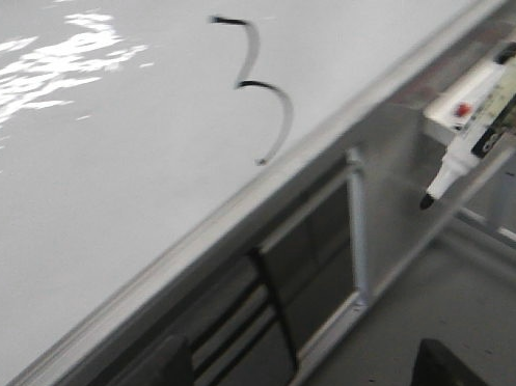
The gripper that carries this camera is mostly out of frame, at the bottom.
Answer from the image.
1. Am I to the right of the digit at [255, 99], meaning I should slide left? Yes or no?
Yes
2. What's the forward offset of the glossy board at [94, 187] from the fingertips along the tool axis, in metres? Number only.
0.192
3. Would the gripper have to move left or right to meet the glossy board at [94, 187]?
left
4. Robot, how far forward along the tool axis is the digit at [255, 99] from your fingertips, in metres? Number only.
0.261
